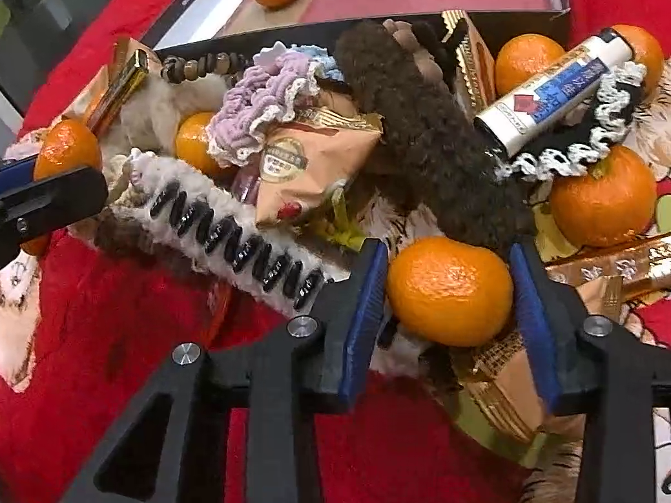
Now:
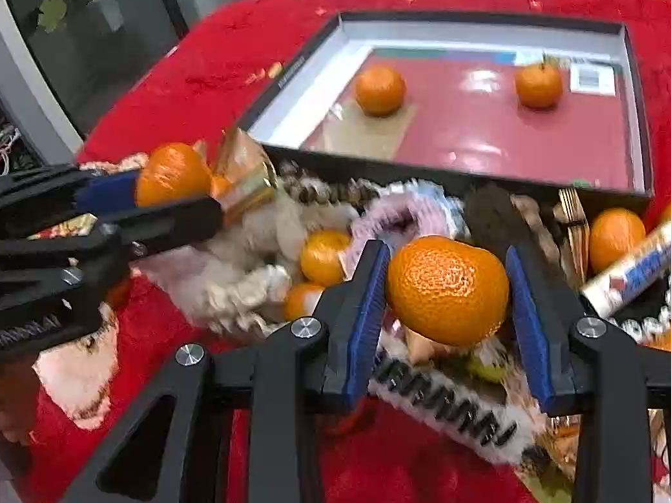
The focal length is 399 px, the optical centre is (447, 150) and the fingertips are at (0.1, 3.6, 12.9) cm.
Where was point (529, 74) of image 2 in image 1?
out of view
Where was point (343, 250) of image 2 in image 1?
[210, 123]
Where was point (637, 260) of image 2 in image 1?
[552, 76]
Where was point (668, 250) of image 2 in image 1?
[593, 64]
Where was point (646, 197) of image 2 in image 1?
[560, 14]
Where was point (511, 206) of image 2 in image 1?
[382, 31]
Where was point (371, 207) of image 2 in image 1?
[243, 76]
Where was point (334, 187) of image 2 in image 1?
[202, 60]
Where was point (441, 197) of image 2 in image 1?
[321, 55]
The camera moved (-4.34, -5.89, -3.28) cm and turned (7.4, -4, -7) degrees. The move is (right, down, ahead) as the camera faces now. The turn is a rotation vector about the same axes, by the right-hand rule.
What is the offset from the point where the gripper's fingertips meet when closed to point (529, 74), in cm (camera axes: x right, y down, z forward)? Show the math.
Match in image 1: out of view, so can't triangulate
Depth by eye ≈ 30.7 cm
Right of the camera ≈ 6.5 cm
Down from the camera ≈ -6.0 cm
Offset = (right, down, depth) - fingertips = (6.5, -6.0, 30.7) - (0.1, 3.6, 12.9) = (6.4, -9.6, 17.8) cm
Between the fingers? no
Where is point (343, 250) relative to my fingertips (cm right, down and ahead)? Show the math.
Match in image 1: (210, 123)
Lens distortion: too large to triangulate
Depth by eye ≈ 21.4 cm
Right of the camera ≈ -5.8 cm
Down from the camera ≈ 5.6 cm
Offset = (right, down, depth) - fingertips = (-5.8, 5.6, 21.4) - (0.1, 3.6, 12.9) = (-5.9, 2.0, 8.5) cm
Between the fingers? no
